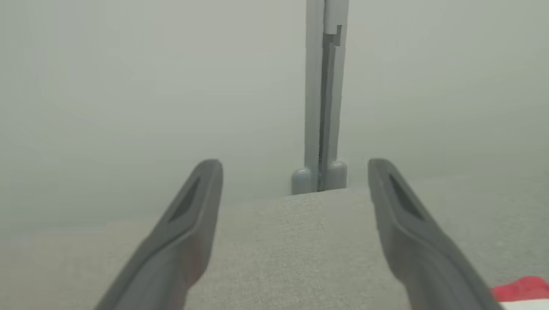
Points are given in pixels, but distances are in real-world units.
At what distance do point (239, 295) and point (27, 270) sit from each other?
18.4 cm

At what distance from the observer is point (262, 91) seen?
2.039 feet

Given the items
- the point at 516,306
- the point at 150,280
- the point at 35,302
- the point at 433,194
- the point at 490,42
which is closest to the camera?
the point at 150,280

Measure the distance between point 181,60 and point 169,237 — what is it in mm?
527

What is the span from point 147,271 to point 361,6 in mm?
609

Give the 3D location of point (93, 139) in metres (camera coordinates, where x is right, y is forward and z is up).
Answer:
(-0.282, 0.600, 0.025)

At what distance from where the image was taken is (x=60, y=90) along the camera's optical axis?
554 mm

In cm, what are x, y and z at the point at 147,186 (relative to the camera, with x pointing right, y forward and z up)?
(-21.5, 66.0, -5.2)

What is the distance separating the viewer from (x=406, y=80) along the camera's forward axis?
0.676 meters

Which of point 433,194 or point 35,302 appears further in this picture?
point 433,194

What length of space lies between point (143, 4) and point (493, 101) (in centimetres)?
67.9

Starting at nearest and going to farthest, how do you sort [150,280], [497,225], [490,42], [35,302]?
1. [150,280]
2. [35,302]
3. [497,225]
4. [490,42]

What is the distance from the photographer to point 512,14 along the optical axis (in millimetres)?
646

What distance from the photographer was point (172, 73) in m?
0.576

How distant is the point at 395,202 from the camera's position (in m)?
0.086

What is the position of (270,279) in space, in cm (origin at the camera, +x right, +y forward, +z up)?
(-0.3, 29.9, -9.5)

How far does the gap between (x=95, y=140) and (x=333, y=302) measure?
0.476 meters

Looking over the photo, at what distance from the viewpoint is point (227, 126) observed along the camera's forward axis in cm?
64.0

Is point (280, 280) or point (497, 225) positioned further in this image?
point (497, 225)

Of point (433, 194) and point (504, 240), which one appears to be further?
point (433, 194)

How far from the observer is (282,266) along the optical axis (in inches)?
12.25

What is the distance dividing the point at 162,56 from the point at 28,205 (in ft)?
1.086

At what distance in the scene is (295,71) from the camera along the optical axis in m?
0.618
